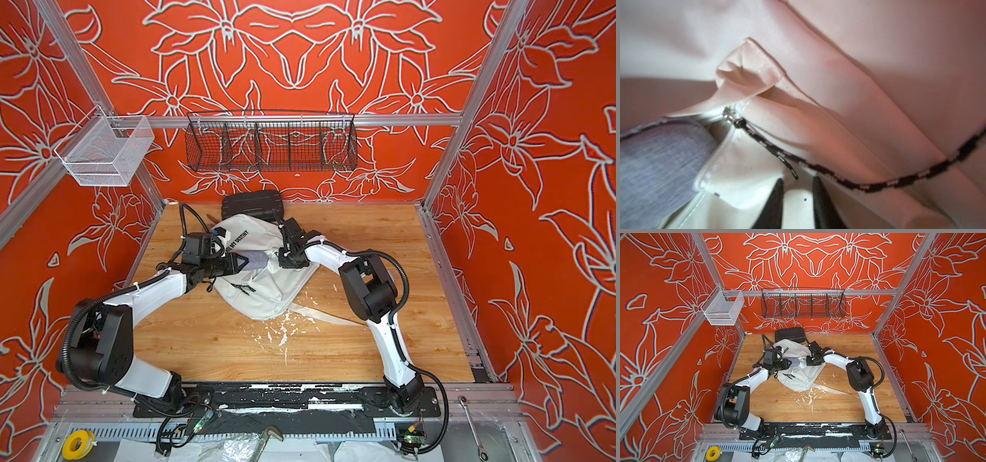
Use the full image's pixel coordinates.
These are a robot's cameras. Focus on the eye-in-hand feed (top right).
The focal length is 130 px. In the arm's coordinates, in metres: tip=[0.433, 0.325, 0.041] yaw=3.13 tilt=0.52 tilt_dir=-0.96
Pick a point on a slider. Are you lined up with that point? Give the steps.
Slider: at (729, 117)
Going straight down, the gripper lands at: (797, 183)
Offset right in the picture: about -0.042 m
Offset up in the picture: about 0.047 m
Picture right, in the arm's axes = (cos(yaw), sin(yaw)) = (cos(3.13), sin(3.13)) = (-1.000, 0.012)
Picture up, in the arm's axes = (-sin(yaw), cos(yaw)) = (-0.012, -1.000)
Move = offset right * picture right + offset up * picture up = -0.042 * (-1.000, 0.012) + 0.047 * (-0.012, -1.000) = (0.041, -0.048) m
Target = tip + move = (0.433, 0.325) + (0.041, -0.048) = (0.474, 0.277) m
Distance to move = sqrt(0.041^2 + (-0.048)^2) = 0.063 m
Lined up (within 0.02 m)? 0.063 >= 0.02, so no
